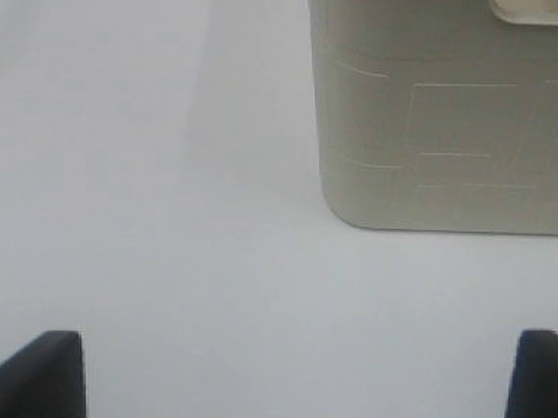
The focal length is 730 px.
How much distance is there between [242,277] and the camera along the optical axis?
1.381 feet

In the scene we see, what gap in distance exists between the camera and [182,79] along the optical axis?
1.733 ft

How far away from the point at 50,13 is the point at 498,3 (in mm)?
390

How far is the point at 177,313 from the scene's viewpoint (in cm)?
40.7

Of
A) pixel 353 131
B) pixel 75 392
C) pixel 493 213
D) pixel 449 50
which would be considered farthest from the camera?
pixel 493 213

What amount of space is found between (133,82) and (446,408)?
0.312 m

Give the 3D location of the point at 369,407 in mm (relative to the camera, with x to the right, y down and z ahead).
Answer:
(46, 100, 371)

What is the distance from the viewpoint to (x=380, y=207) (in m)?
0.414

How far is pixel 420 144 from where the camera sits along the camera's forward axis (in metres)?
0.364

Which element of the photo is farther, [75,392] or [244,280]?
[244,280]

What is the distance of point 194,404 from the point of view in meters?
0.375

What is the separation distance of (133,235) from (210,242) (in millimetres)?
47

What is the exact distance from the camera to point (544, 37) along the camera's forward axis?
0.301m

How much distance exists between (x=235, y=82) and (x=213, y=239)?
0.141 meters

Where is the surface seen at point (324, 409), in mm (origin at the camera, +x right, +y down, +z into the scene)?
(23, 102, 371)

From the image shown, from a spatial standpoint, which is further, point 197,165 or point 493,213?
point 197,165

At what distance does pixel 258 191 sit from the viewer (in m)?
0.461

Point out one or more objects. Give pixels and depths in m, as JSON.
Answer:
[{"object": "beige basket", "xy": [487, 131], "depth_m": 0.352}]
